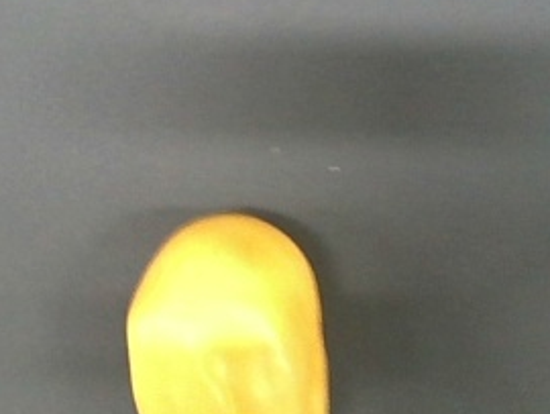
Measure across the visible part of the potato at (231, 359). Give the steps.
Physical size ~ 5.6 cm
Edges: (128, 372), (326, 348)
Apparent size = sqrt((326 - 128)**2 + (372 - 348)**2) = 199 px
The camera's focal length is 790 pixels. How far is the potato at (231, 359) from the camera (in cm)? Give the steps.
Distance = focal length * physical size / apparent size = 790 * 5.6 / 199 = 22.2 cm
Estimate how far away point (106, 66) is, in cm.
24.1
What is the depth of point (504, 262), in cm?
26.0
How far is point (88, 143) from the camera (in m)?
0.249
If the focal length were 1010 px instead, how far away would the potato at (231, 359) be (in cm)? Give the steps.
Distance = focal length * physical size / apparent size = 1010 * 5.6 / 199 = 28.4 cm
